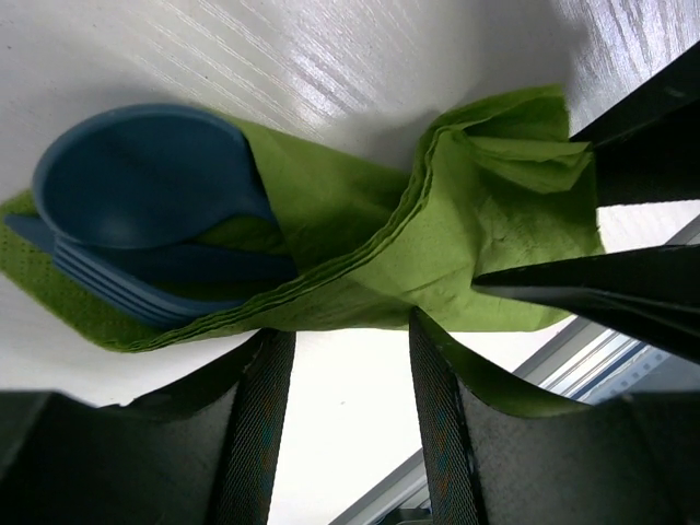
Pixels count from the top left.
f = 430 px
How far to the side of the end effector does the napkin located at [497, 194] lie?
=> 1.8 inches right
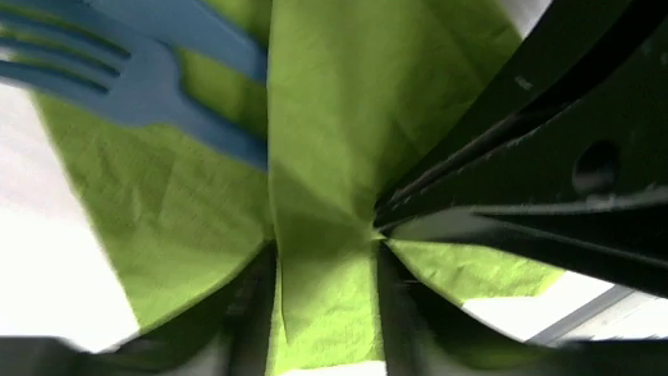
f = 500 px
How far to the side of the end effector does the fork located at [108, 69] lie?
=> 1.6 inches left
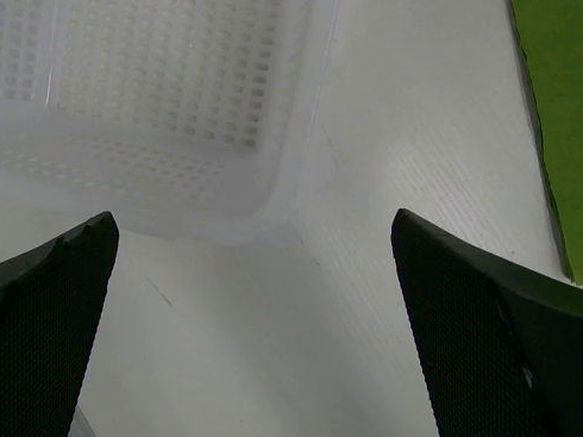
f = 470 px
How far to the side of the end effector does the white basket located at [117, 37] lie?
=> 4.1 inches left
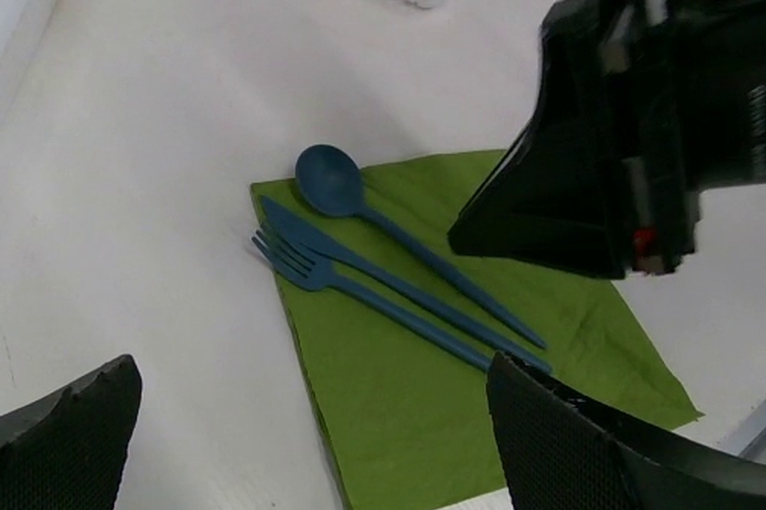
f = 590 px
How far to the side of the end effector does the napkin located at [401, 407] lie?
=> 1.8 inches right
